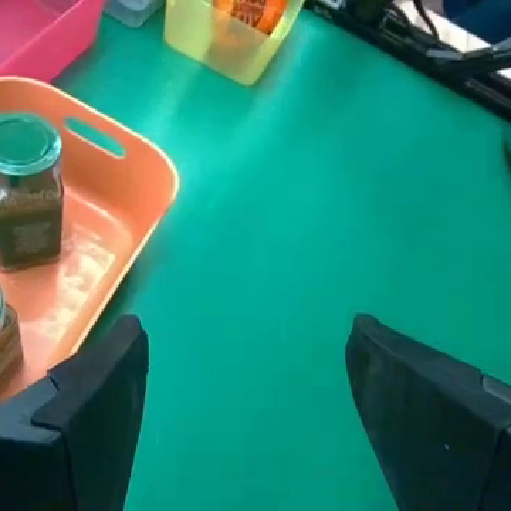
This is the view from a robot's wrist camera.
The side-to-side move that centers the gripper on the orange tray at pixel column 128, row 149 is 6 centimeters to the left.
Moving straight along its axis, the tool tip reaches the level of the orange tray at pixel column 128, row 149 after 23 centimeters.
